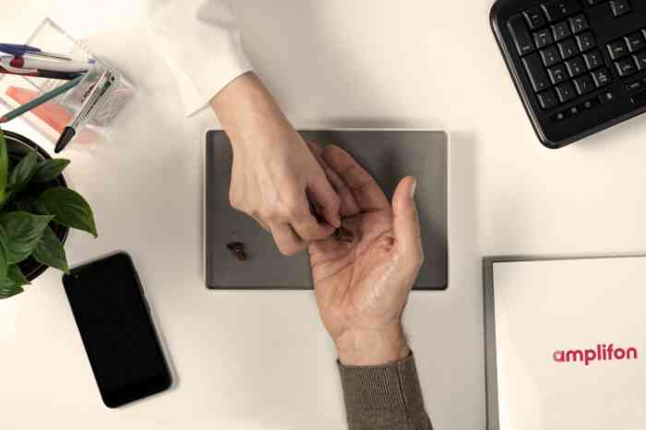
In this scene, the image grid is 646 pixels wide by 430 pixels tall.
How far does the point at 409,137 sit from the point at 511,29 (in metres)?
0.17

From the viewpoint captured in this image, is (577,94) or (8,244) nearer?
(8,244)

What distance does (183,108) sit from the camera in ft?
2.16

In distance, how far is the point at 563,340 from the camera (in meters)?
0.65

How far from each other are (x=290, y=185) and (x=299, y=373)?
245 mm

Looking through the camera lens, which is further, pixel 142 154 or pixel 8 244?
pixel 142 154

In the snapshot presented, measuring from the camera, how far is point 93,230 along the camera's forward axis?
52 cm

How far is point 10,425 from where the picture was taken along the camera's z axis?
67cm

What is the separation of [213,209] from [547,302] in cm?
41

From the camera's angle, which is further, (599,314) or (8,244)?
(599,314)

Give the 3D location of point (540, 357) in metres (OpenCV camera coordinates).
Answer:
(0.25, 0.17, 0.64)

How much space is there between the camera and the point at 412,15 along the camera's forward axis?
2.16 feet

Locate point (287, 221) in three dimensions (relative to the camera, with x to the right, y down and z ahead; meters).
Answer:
(-0.04, 0.01, 0.59)

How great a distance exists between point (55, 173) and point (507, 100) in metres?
0.50

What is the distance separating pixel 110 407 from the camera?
2.19ft

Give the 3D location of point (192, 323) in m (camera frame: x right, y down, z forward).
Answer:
(-0.16, 0.13, 0.67)

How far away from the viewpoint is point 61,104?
1.95 feet

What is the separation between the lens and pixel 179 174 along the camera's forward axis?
66 cm

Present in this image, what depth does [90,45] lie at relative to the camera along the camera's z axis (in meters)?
0.66

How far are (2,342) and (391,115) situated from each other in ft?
1.77

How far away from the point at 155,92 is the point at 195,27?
0.37 ft
